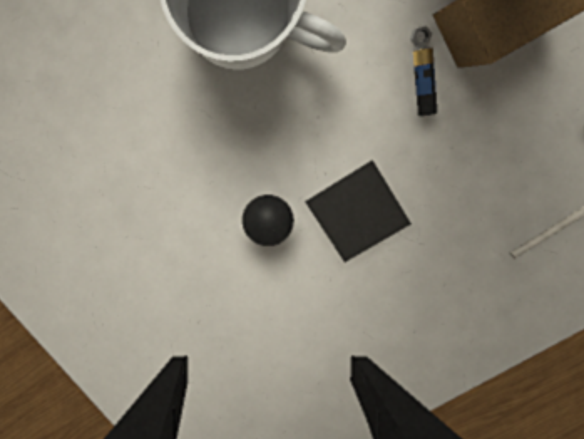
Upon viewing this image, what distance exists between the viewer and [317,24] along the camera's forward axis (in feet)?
0.814

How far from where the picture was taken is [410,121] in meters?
0.357

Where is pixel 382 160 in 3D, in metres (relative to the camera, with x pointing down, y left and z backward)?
(-0.051, -0.072, -0.364)

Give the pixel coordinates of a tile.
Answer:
(358,211)

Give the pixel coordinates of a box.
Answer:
[514,7]

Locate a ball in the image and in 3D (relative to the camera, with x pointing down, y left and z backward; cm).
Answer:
(268, 220), at (0.0, 2.0, -32.6)

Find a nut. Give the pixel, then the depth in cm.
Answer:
(427, 36), 33.4 cm

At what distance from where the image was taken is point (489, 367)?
0.433 m

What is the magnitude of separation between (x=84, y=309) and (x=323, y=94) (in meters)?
0.291

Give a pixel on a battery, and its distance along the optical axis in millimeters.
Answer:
(425, 81), 335 millimeters

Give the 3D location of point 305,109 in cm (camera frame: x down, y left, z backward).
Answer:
(-9.1, -0.9, -34.5)

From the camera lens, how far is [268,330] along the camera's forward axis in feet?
1.320

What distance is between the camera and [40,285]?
36.8cm

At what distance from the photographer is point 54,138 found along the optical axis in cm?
33.0

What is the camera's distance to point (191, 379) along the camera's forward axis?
411 mm

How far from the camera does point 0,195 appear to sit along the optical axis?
1.114ft
